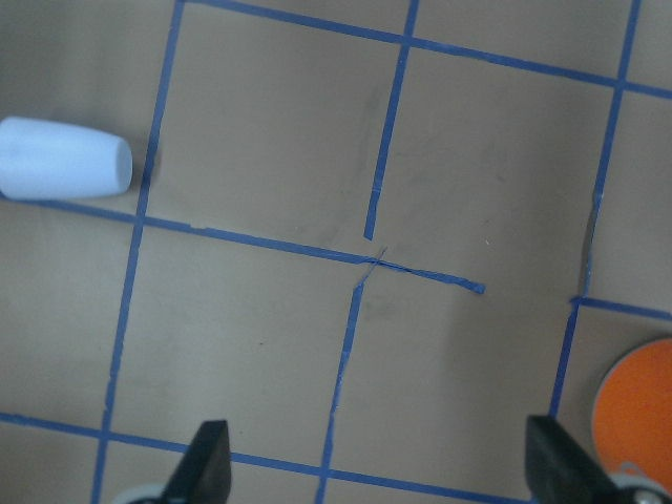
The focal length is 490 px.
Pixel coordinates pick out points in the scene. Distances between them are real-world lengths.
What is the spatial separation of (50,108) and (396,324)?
439 mm

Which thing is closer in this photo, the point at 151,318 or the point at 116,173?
the point at 116,173

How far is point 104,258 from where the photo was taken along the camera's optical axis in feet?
1.72

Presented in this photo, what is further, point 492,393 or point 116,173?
point 492,393

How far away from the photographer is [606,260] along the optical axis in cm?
53.6

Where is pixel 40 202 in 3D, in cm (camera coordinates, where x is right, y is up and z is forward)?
(-31.9, 5.6, 52.2)

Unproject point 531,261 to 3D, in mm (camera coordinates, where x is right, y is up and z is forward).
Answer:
(213, -9, 535)

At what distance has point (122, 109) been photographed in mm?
522

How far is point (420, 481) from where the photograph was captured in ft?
1.77

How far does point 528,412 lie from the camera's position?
0.54 m

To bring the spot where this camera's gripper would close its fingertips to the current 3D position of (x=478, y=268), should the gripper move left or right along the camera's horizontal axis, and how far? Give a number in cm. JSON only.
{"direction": "right", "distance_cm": 14.2}

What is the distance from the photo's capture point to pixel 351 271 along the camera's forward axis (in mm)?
531

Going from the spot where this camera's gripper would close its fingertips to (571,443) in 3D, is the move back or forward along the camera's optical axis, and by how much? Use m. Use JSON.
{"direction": "back", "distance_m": 0.035}

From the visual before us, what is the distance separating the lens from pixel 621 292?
21.14 inches

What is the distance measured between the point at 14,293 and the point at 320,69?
16.13 inches

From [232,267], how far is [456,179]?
0.26 metres

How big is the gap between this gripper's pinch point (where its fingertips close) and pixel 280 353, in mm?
382

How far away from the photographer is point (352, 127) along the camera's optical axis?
52.7cm

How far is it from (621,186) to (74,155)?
56.6 centimetres

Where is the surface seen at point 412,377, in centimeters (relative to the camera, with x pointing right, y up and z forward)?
(8.2, -13.6, 53.5)

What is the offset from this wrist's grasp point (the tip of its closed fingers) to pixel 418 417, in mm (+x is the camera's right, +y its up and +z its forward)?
(77, -122, 376)

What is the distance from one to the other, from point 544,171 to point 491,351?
0.20 metres

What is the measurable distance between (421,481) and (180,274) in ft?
1.15

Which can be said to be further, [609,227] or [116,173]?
[609,227]

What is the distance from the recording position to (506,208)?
20.97 inches
